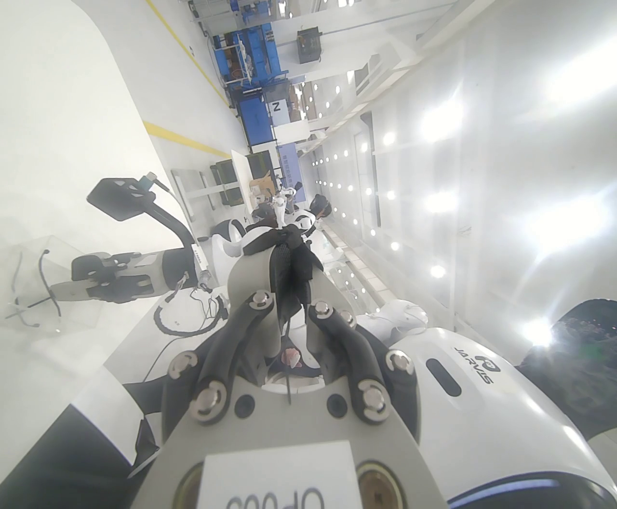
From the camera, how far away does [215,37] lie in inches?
170.19

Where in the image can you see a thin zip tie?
(288, 383)

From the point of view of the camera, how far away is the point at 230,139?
14.788ft

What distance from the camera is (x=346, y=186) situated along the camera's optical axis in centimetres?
688.4

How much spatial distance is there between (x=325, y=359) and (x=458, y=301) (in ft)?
17.373

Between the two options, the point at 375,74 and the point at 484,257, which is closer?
the point at 484,257

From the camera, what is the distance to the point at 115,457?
589 millimetres

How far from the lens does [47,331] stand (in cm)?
27.0

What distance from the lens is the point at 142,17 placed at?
6.862 feet

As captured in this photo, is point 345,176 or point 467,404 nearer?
point 467,404

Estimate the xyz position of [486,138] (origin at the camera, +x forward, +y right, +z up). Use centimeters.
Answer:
(327.9, 289.4, 174.3)

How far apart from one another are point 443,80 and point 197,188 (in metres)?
4.526

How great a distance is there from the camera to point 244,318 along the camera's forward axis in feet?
0.289

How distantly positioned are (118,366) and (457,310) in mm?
5231

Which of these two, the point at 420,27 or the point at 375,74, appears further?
the point at 375,74

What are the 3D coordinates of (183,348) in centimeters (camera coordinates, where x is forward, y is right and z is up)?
(158.5, -83.1, -70.5)

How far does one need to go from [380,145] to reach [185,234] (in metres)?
6.332

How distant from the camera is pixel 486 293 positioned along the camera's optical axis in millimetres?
3700
